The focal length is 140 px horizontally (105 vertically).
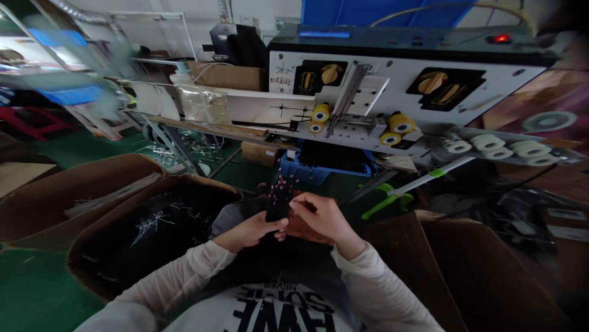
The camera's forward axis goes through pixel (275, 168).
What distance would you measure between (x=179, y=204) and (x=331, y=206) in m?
0.782

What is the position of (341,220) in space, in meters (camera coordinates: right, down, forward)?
(0.113, 0.120, 0.249)

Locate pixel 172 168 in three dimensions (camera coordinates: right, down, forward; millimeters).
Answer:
(-979, 7, 1374)

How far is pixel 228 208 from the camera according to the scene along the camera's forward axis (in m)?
0.585

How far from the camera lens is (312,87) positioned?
320mm

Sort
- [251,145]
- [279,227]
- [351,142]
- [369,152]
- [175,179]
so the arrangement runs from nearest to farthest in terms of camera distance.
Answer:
[279,227], [351,142], [369,152], [175,179], [251,145]

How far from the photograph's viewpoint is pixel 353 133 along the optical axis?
1.257 feet

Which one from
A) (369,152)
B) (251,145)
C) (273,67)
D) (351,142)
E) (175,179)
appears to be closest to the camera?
(273,67)

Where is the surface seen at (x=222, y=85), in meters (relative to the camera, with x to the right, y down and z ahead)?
(-0.150, -0.309, 0.408)

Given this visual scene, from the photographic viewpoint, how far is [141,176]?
1332 millimetres

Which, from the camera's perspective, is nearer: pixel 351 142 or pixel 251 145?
pixel 351 142

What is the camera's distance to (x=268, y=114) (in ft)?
1.326

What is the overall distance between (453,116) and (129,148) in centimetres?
259.8

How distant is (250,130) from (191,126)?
254mm

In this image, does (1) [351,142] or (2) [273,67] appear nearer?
(2) [273,67]

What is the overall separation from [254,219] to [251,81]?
444mm

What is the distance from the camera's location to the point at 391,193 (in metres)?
1.076

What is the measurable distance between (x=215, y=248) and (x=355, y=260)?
241mm

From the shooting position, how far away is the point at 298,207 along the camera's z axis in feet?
0.876

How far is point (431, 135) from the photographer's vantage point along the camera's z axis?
323mm

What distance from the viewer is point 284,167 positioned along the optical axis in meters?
1.309

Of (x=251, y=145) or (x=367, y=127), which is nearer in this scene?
(x=367, y=127)

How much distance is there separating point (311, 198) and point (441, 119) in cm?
34.8
